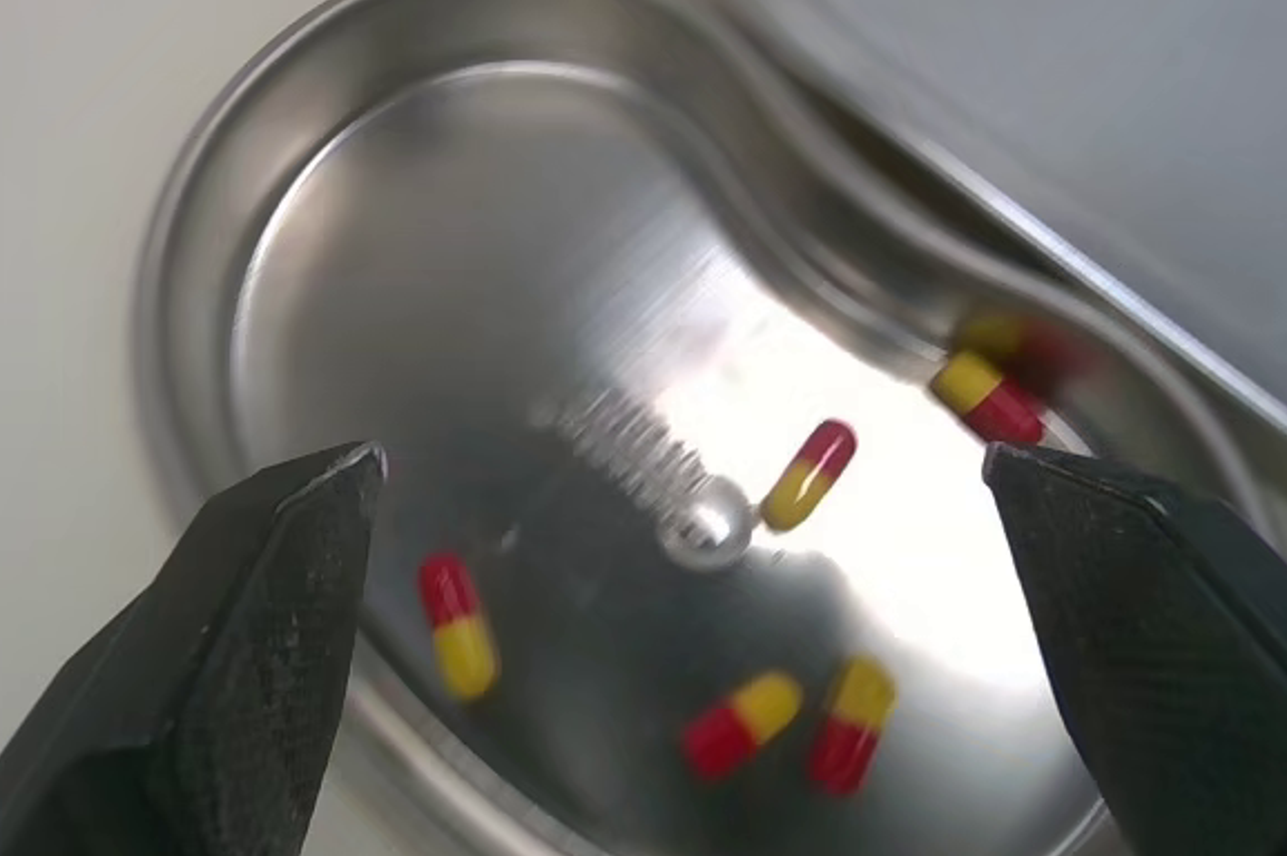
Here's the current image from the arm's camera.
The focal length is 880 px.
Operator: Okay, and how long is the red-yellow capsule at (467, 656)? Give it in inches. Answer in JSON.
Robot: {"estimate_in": 0.9}
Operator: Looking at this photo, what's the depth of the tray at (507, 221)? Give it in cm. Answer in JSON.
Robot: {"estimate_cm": 16.9}
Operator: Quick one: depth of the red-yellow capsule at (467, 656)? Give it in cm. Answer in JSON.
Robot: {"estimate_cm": 13.8}
